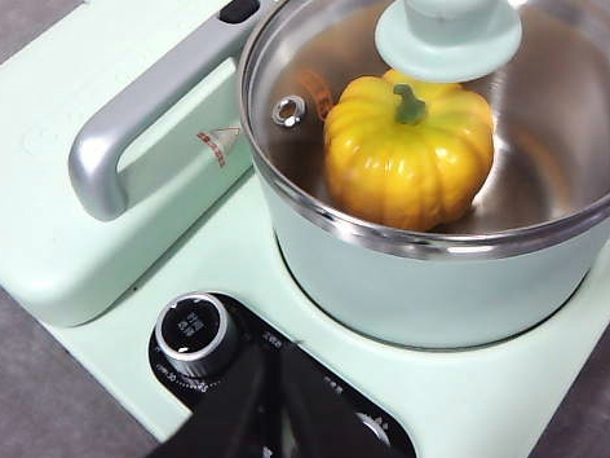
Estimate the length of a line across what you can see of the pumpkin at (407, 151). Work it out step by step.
True span ≈ 7.5 cm
Edge pixels: (325, 133), (489, 169)
Span in the image = √((489 − 325)² + (169 − 133)²) = 168 px
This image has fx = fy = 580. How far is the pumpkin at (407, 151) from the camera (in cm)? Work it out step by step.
Distance = focal length × true span ÷ span in the image = 580 × 7.5 ÷ 168 = 25.9 cm
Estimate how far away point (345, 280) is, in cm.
23.0
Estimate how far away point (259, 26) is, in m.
0.241
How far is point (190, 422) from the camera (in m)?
0.089
